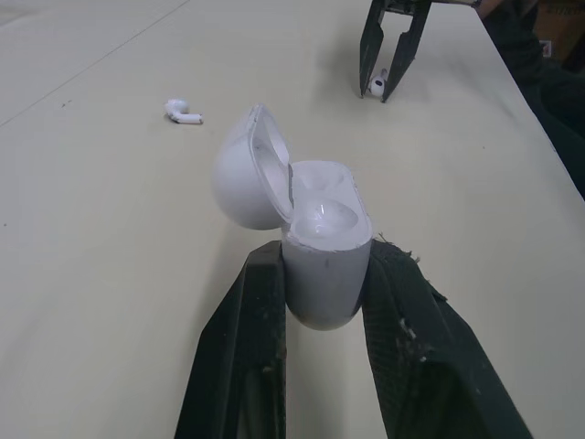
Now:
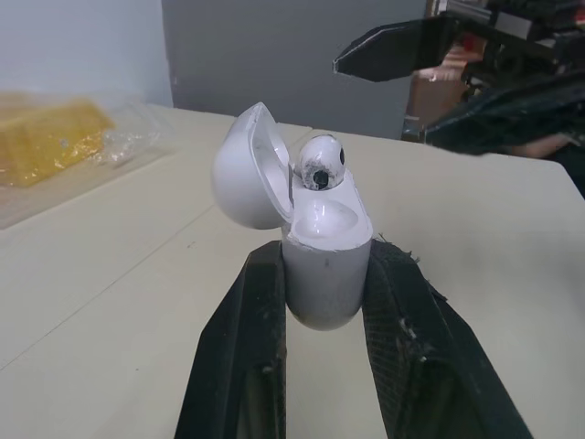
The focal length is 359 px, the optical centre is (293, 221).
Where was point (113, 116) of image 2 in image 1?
out of view
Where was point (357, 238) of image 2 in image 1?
moved
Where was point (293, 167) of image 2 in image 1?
moved
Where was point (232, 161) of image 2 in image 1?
moved
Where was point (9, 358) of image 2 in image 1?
out of view
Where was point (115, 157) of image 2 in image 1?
out of view
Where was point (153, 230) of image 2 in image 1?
[15, 94]
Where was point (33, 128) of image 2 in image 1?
out of view
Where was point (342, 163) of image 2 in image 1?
moved
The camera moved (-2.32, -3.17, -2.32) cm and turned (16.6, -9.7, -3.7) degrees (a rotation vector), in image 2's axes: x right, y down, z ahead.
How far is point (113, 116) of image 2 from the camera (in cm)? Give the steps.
Same point in image 1: out of view, so can't triangulate
Depth by eye ≈ 54.7 cm
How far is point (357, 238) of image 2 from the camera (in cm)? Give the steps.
Same point in image 1: it moved, so can't triangulate
Depth by eye ≈ 7.6 cm
